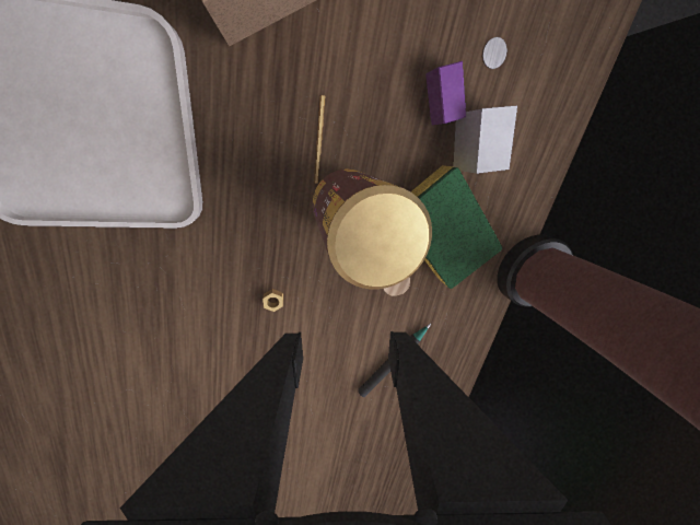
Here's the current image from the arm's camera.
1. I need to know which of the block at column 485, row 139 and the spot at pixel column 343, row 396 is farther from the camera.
the spot at pixel column 343, row 396
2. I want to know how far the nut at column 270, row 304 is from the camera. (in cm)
around 29.8 cm
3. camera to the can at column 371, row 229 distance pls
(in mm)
around 163 mm
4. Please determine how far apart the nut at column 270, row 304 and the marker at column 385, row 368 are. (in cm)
around 16.7 cm
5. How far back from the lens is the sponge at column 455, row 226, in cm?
around 28.1 cm
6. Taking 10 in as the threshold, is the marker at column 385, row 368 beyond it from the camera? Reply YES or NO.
YES
